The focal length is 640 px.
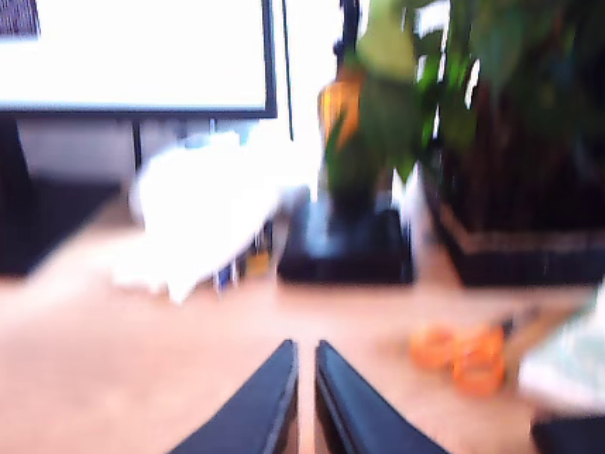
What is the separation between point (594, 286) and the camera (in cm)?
42.3

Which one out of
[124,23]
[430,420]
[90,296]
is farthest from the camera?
[90,296]

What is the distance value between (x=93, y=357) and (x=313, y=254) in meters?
0.155

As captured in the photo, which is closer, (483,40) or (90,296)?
(483,40)

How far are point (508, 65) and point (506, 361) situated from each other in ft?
0.536

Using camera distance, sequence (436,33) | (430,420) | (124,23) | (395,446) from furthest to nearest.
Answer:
(124,23), (436,33), (430,420), (395,446)

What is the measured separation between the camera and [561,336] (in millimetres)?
347

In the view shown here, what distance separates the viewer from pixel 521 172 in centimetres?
46.9

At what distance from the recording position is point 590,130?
0.398 meters

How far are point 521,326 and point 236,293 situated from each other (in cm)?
18.6

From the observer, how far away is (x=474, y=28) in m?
0.347

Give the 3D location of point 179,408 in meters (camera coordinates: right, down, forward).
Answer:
(-0.066, 0.097, 0.344)

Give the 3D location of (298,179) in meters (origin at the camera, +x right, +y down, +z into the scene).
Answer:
(-0.004, -0.040, 0.542)

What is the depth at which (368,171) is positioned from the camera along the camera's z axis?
50.8cm

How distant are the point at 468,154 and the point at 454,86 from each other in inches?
2.81

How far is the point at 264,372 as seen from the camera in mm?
112

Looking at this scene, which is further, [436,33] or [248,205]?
[248,205]

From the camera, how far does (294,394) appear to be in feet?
0.358

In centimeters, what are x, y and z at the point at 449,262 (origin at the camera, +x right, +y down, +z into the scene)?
(10.6, 2.6, 46.4)

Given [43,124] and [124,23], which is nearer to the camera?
[124,23]

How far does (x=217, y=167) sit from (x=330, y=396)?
40.7 centimetres

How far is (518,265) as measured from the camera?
1.355 feet

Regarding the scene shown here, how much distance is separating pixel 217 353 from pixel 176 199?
0.462 feet
